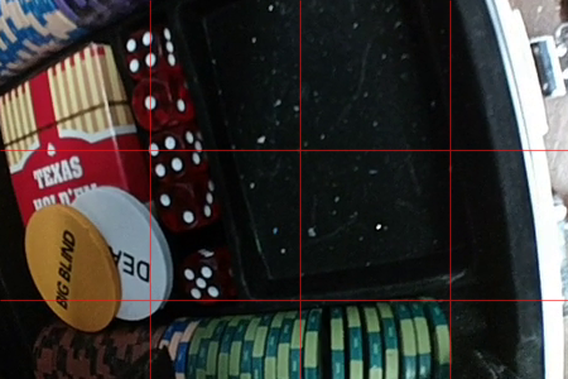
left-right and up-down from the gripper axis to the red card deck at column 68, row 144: Left 8.6 centimeters, then up 3.7 centimeters
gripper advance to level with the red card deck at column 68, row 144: 5.7 centimeters
